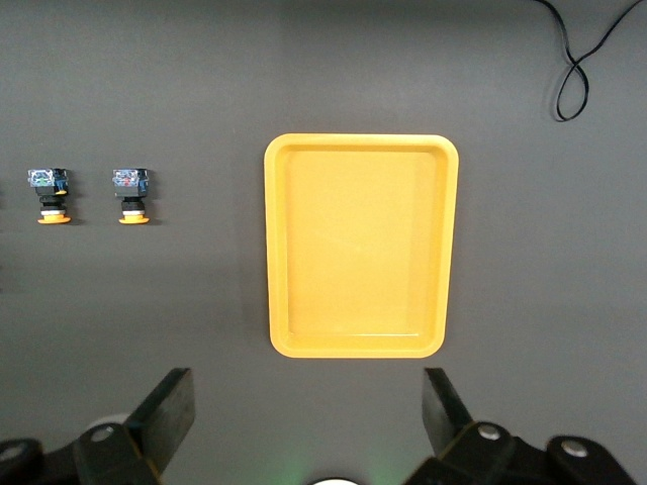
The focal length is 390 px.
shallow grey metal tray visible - no
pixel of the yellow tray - 359,247
